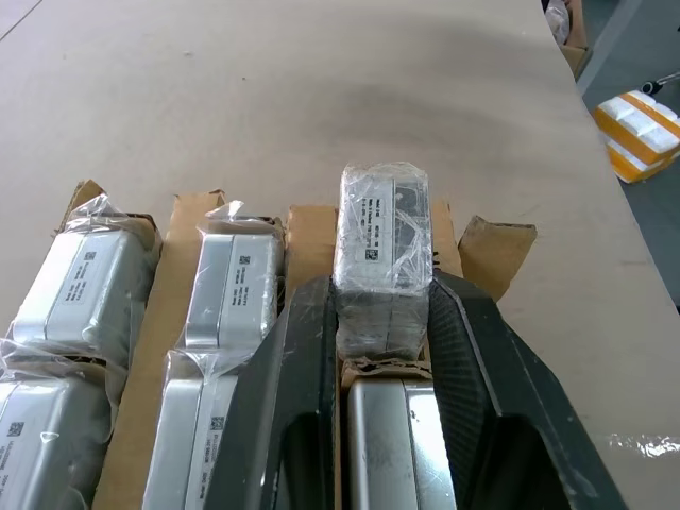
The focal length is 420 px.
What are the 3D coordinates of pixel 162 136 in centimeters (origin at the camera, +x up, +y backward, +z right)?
(6.7, -23.2, -10.1)

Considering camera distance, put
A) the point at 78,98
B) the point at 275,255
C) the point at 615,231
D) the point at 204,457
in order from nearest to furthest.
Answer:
the point at 204,457
the point at 275,255
the point at 615,231
the point at 78,98

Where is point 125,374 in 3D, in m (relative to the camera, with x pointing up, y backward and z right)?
(-0.036, -0.127, -0.066)

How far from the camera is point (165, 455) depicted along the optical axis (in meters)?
0.099

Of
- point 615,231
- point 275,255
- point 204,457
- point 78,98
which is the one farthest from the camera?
point 78,98

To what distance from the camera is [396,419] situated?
0.102 meters

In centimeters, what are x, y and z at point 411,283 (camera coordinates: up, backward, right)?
(-0.6, -9.2, 1.5)

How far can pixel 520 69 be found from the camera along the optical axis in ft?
0.953

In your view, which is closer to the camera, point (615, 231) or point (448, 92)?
point (615, 231)

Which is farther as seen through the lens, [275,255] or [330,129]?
[330,129]

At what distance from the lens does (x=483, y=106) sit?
262 millimetres

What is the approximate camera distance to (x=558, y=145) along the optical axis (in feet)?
0.799

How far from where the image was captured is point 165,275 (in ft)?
0.487

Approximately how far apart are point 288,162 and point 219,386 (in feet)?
0.461

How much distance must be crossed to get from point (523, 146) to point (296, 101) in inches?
5.37

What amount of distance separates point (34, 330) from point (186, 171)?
11.7cm

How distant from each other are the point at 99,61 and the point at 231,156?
137 millimetres

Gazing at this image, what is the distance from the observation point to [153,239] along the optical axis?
0.152m

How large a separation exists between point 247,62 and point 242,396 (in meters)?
0.271

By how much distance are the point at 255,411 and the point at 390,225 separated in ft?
0.181

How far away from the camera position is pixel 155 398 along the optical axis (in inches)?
4.77

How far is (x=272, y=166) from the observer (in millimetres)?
220

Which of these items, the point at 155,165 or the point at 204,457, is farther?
the point at 155,165
